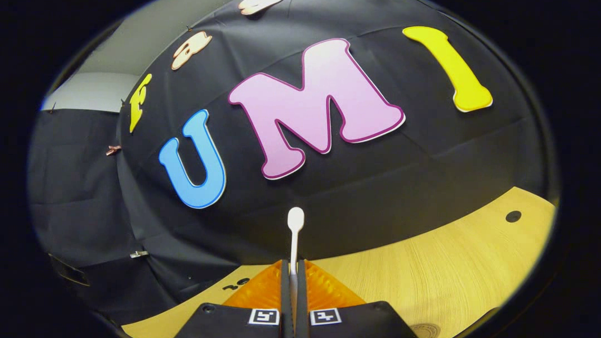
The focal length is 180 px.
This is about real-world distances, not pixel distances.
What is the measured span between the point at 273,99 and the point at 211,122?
0.664 ft

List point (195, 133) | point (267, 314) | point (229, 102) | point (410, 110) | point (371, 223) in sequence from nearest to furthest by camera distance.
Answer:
point (267, 314) < point (410, 110) < point (371, 223) < point (229, 102) < point (195, 133)

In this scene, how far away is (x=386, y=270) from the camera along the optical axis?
0.967 feet

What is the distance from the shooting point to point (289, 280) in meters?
0.101

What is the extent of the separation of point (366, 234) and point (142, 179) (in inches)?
36.19

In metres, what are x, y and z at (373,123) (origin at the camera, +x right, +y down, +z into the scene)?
(0.151, -0.108, 0.338)

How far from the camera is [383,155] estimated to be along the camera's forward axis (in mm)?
343

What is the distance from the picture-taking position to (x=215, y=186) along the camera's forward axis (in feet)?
1.562

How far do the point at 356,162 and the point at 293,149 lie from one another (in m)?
0.141

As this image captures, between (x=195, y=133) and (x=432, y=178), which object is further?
(x=195, y=133)

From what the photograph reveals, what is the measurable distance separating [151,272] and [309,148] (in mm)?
957

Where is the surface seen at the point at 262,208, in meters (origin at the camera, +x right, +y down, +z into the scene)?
(-0.100, 0.120, 0.457)

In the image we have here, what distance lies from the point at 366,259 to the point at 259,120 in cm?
47.0

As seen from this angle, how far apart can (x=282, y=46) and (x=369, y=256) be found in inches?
25.63

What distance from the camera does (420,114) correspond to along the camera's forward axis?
11.79 inches

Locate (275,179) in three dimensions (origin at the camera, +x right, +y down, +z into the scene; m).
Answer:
(-0.058, 0.028, 0.423)

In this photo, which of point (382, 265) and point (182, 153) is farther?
point (182, 153)

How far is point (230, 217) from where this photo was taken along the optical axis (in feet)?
1.630

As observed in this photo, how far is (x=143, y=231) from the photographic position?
53.2 centimetres

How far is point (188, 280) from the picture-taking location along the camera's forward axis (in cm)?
54.7

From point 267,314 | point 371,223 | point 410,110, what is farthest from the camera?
point 371,223

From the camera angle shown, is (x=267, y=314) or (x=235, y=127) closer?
(x=267, y=314)

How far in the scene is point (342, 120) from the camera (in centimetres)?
35.4
